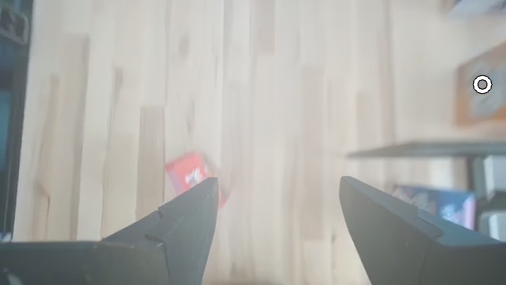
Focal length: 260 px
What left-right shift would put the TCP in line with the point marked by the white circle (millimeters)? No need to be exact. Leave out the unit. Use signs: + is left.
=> -210
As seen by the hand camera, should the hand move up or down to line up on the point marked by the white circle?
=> up
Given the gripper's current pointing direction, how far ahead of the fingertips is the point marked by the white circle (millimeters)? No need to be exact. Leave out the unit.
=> 157
